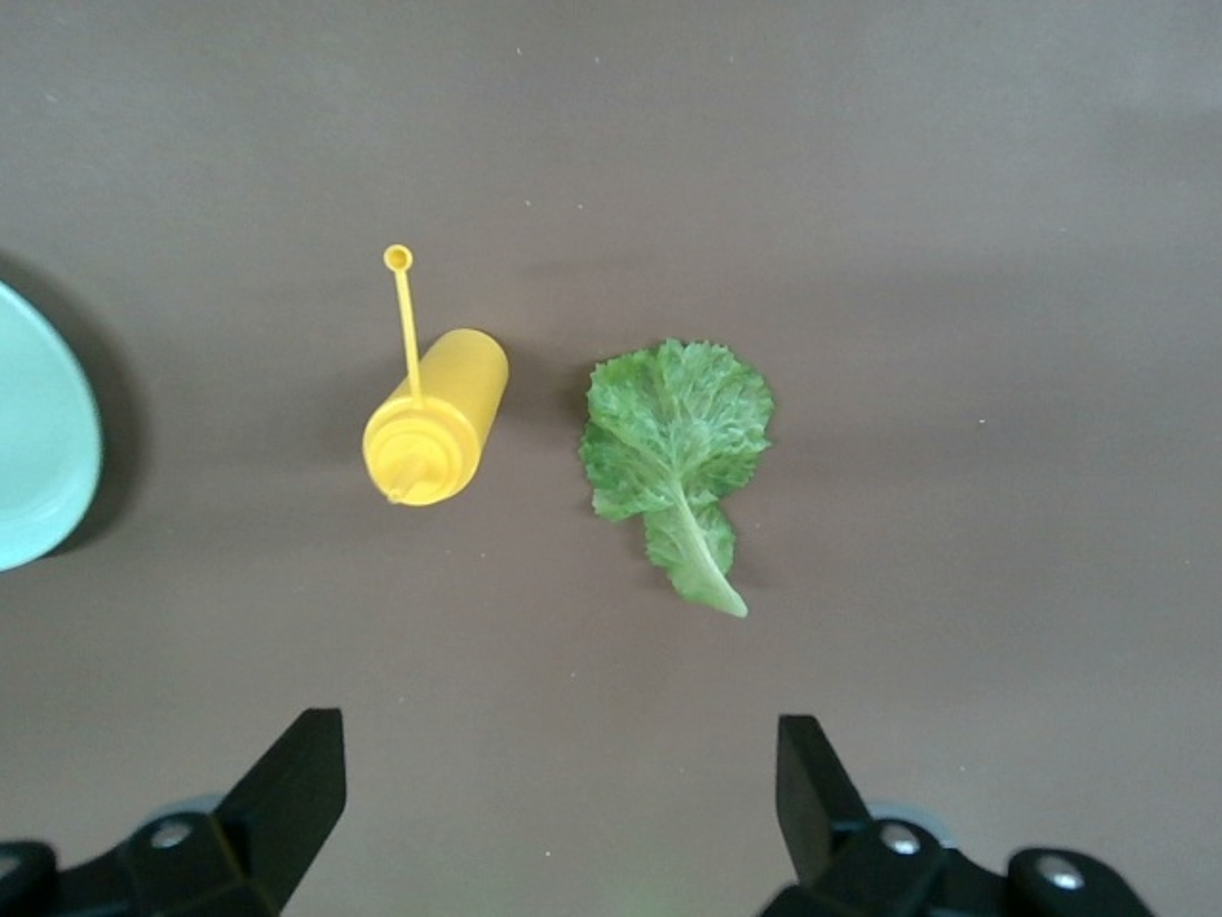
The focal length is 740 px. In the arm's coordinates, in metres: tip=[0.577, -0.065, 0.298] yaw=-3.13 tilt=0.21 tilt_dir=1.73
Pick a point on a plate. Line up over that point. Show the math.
Plate: pixel (48, 409)
Going straight down, the gripper lands at: (576, 403)
Offset right in the picture ~ -0.305 m
Offset up in the picture ~ 0.005 m
Picture right, in the arm's axes = (cos(yaw), sin(yaw)) = (cos(-3.13), sin(-3.13)) = (-1.000, -0.012)
Picture up, in the arm's axes = (-sin(yaw), cos(yaw)) = (0.012, -1.000)
Move = offset right * picture right + offset up * picture up = -0.305 * (-1.000, -0.012) + 0.005 * (0.012, -1.000) = (0.305, -0.001) m
Goal = tip + move = (0.577, -0.065) + (0.305, -0.001) = (0.882, -0.066) m
Distance to move = sqrt(0.305**2 + (-0.001)**2) = 0.305 m
Lined up to begin with (within 0.02 m)? 0.305 >= 0.02, so no
